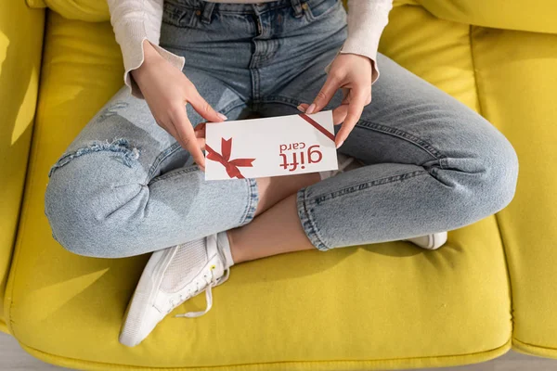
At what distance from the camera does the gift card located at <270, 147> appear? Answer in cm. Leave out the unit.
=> 111.4
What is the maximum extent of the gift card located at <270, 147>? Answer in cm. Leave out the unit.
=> 18.6
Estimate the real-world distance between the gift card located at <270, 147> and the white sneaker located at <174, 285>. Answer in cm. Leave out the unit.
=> 30.3
